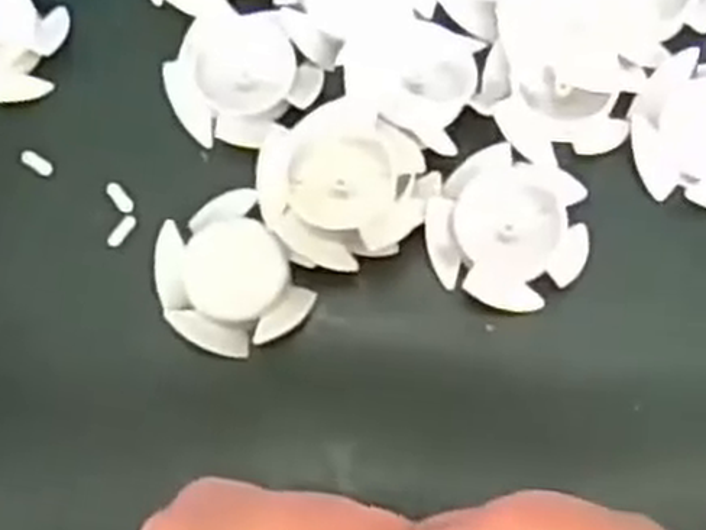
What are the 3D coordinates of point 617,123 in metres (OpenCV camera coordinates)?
(0.069, -0.037, 0.292)

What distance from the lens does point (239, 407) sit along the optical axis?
0.289 m

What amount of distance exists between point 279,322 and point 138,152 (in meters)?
0.065

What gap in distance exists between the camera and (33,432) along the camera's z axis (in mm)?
288

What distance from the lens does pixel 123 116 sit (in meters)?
0.308

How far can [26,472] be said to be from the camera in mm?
286

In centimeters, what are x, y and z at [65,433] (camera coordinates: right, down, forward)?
(-7.5, 4.4, 28.8)

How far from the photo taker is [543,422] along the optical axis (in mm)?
283

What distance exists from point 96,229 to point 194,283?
1.41 inches

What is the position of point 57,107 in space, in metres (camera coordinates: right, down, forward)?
(-0.083, -0.044, 0.311)

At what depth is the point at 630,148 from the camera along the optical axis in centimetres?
29.3

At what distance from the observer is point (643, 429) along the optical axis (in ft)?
0.916

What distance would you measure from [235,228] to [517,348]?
0.260ft

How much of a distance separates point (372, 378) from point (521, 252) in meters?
0.051

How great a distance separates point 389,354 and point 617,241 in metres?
0.066

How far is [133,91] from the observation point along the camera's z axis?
30.9 cm

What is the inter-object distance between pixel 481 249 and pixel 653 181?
0.050 meters

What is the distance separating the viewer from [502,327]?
0.946 ft
